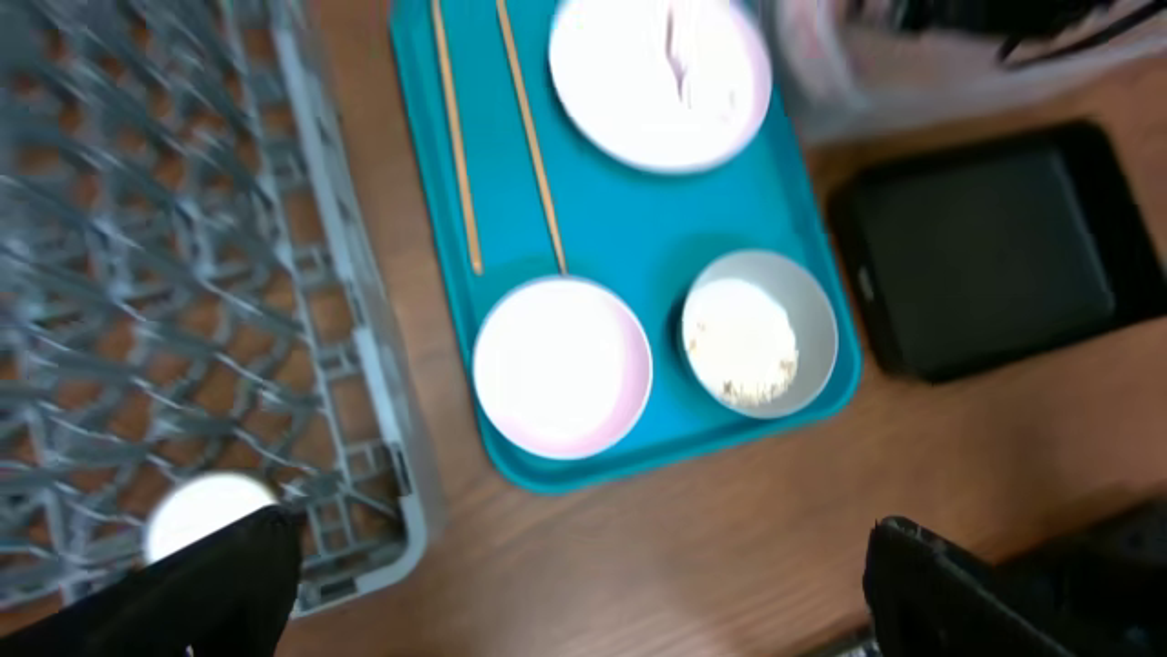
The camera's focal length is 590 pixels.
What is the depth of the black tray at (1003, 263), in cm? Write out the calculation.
Real size ≈ 18.9 cm
Edge pixels: (966, 146), (1029, 354)
Apparent size = √((1029 − 966)² + (354 − 146)²) = 217 px
Depth = focal length × real size / apparent size = 590 × 18.9 / 217 = 51.4 cm
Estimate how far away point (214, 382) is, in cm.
39.3
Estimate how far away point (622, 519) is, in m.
0.434
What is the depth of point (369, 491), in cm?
39.5
